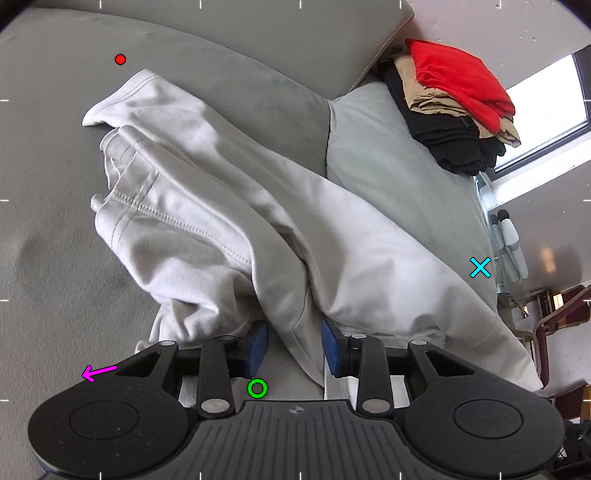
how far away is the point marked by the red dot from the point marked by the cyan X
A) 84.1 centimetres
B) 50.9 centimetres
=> B)
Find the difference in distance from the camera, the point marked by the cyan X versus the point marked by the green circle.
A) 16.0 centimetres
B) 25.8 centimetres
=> A)
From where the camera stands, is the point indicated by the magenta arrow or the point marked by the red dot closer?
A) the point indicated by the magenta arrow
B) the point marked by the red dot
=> A)
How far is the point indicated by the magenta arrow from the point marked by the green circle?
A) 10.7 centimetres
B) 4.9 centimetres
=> A)
